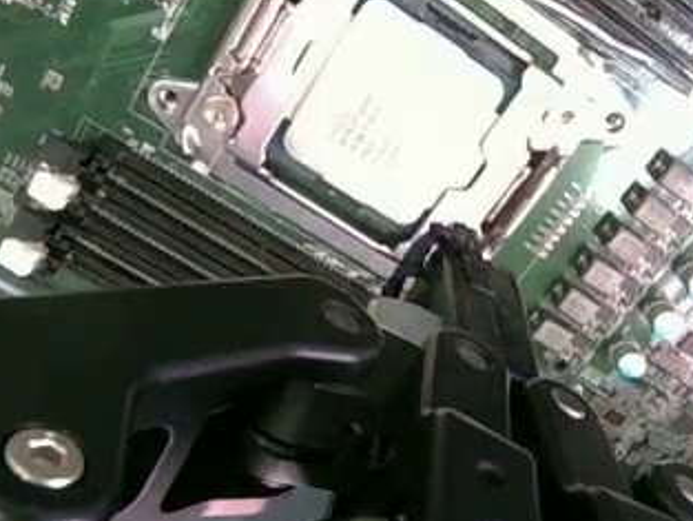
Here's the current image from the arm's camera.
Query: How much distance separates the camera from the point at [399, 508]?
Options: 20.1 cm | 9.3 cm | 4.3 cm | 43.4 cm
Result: 9.3 cm
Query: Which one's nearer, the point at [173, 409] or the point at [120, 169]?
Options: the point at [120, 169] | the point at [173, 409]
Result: the point at [173, 409]
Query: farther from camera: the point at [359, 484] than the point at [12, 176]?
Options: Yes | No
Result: No
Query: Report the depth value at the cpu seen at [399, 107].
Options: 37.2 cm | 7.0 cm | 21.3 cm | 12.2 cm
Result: 21.3 cm
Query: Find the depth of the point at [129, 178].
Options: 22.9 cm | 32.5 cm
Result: 22.9 cm
